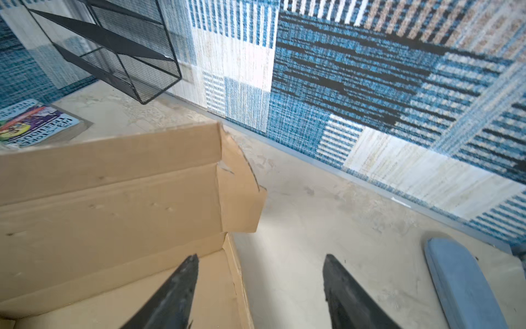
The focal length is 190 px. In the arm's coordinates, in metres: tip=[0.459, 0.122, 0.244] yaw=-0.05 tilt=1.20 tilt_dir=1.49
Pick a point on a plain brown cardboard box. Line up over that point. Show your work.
Plain brown cardboard box: at (110, 207)
Going straight down, the gripper lands at: (248, 314)
Gap right in the image ≈ -0.125 m
Gap up in the image ≈ 0.056 m
Image right, in the arm's axes = (cos(yaw), sin(yaw)) = (cos(-0.05), sin(-0.05)) = (0.999, -0.050)
Image up, in the arm's axes = (-sin(yaw), cos(yaw)) = (0.050, 0.999)
Move = gap right × image right + gap up × image up = -0.125 × (0.999, -0.050) + 0.056 × (0.050, 0.999) = (-0.122, 0.062) m
Goal = tip + move = (0.459, 0.122) + (-0.122, 0.062) = (0.337, 0.184) m
Distance to move = √((-0.122)² + 0.062²) = 0.137 m
Lined up to begin with (within 0.02 m)? 0.137 ≥ 0.02, so no
